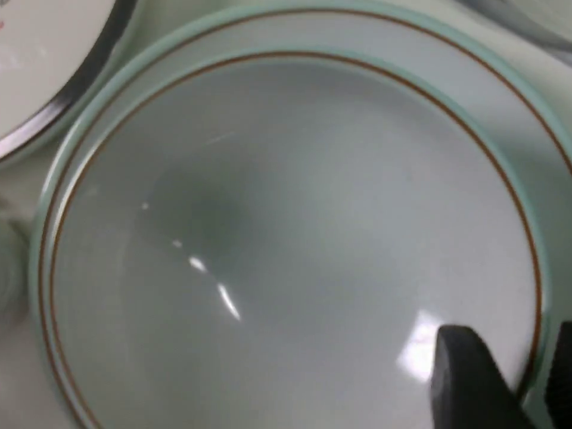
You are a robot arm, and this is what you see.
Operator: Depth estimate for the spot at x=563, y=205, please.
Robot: The camera is separated from the spot at x=563, y=205 by 157 mm.
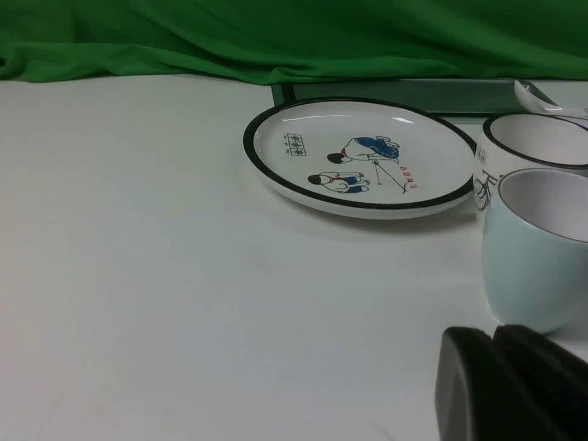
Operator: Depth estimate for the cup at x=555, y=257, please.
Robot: The camera is separated from the cup at x=555, y=257 by 263 mm.
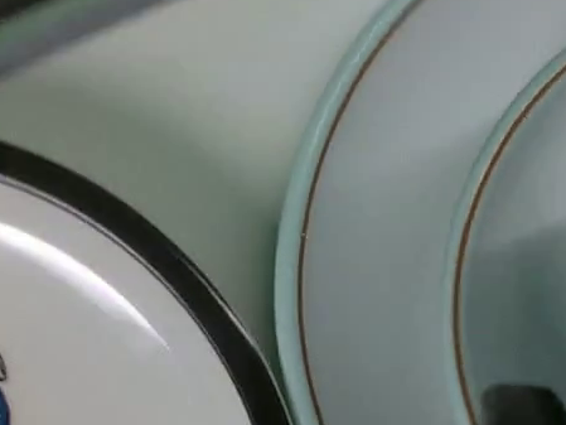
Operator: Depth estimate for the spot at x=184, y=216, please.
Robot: The camera is separated from the spot at x=184, y=216 by 266 mm.
